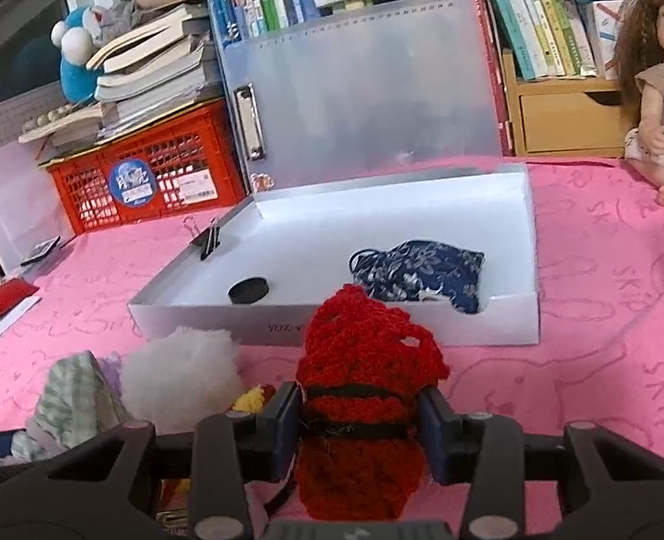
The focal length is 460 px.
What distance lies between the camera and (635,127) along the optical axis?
0.440 m

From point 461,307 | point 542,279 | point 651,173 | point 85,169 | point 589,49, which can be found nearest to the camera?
point 461,307

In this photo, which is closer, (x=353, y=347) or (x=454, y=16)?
(x=353, y=347)

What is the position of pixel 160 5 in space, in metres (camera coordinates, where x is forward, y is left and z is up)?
(0.571, 0.253, 0.382)

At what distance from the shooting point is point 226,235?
472 mm

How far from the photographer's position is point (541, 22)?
488mm

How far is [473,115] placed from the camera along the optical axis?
500mm

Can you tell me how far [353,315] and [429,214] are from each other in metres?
0.297

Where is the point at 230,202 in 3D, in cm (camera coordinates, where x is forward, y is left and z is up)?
(64.2, 14.2, 9.4)

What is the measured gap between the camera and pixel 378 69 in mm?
518

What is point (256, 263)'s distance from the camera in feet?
1.398

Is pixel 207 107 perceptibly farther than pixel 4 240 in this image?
No

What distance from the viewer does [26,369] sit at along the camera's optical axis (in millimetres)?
373

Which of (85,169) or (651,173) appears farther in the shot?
(85,169)

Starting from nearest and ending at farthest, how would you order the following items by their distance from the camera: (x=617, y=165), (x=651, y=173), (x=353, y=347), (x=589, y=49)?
(x=353, y=347) → (x=651, y=173) → (x=617, y=165) → (x=589, y=49)

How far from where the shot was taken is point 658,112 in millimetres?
356

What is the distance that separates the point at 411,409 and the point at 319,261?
28.3 centimetres

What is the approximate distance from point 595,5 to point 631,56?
0.275 ft

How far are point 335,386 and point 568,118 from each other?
0.485 meters

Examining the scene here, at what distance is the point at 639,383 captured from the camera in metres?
0.195

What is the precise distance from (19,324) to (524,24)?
723 mm

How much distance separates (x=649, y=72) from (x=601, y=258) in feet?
0.780

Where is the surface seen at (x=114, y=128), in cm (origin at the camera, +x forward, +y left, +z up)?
(62.9, 32.7, 21.3)
